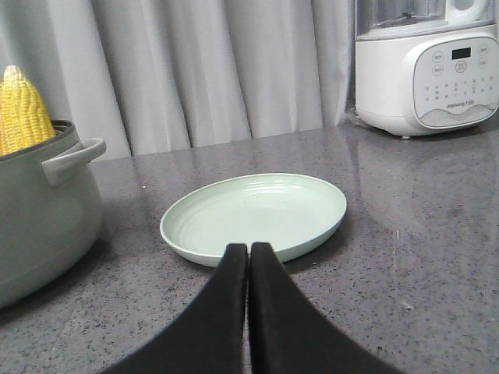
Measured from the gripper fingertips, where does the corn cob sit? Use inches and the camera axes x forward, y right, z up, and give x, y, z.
[11.6, -9.4, 3.5]
